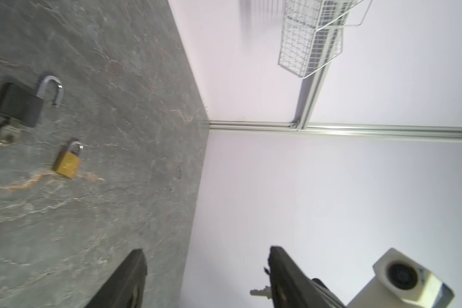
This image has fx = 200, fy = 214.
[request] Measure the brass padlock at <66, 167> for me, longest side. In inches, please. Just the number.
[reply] 1.7
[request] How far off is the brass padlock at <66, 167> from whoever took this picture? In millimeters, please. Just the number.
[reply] 237
